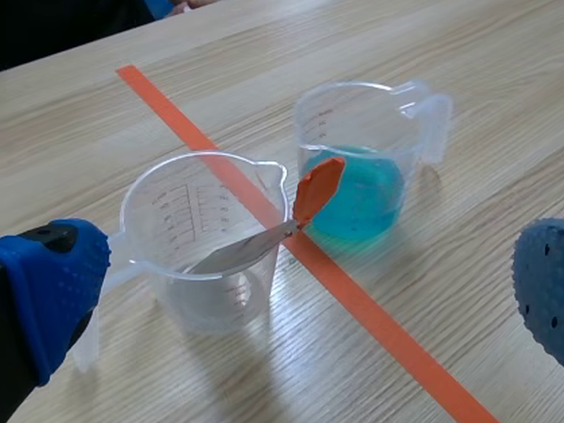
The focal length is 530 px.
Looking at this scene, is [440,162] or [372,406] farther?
[440,162]

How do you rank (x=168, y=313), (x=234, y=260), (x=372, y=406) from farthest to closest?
(x=168, y=313), (x=372, y=406), (x=234, y=260)

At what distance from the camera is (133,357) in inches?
12.89

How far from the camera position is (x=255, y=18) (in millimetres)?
621

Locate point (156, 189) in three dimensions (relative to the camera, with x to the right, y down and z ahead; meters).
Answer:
(-0.077, -0.014, 0.325)

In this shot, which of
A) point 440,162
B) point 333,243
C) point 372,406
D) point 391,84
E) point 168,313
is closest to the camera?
point 372,406

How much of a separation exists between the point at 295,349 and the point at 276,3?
1.519 ft

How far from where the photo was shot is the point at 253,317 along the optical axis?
345mm

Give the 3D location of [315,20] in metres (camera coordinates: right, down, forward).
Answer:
(0.039, -0.224, 0.624)

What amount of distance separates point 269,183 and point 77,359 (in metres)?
0.162

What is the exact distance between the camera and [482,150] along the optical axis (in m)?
0.479

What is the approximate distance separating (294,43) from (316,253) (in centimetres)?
29.3

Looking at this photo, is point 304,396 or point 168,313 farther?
point 168,313

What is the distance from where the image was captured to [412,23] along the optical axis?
628 mm

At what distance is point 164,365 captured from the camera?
325 mm

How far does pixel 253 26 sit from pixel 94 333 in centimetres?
40.9

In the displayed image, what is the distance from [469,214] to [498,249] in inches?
1.50

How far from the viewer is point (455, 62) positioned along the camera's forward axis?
57.5 cm

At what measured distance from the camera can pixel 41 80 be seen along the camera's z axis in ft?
1.705

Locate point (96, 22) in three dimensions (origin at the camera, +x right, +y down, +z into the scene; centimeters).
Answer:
(-25.5, -25.9, 72.0)

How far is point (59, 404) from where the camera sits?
30.5cm

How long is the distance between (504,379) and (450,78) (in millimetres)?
332

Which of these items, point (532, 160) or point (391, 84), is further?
point (391, 84)
